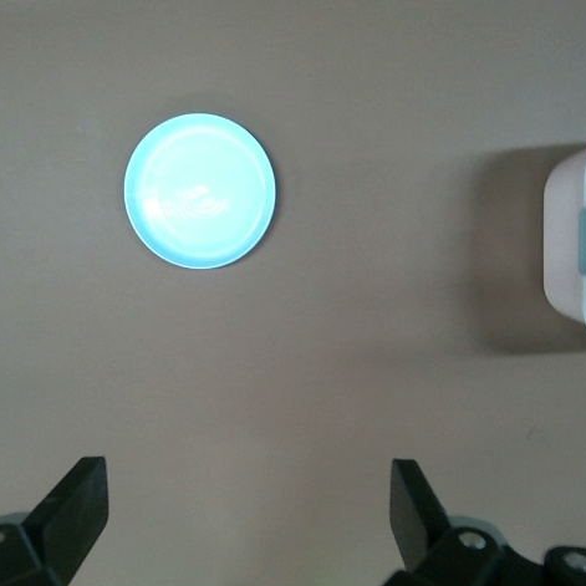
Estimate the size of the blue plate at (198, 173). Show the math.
Actual span ≈ 18.5 cm
Edge pixels: (200, 113), (200, 268)
Span in pixels = 268 - 113 = 155 px
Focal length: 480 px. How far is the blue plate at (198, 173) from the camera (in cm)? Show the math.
Distance from the camera = focal length × actual span / span in pixels = 480 × 18.5 / 155 = 57.3 cm
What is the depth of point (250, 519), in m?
0.660
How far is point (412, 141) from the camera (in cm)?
58.7
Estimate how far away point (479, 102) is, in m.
0.578
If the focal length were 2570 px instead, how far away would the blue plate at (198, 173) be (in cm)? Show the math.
Distance from the camera = focal length × actual span / span in pixels = 2570 × 18.5 / 155 = 306.7 cm
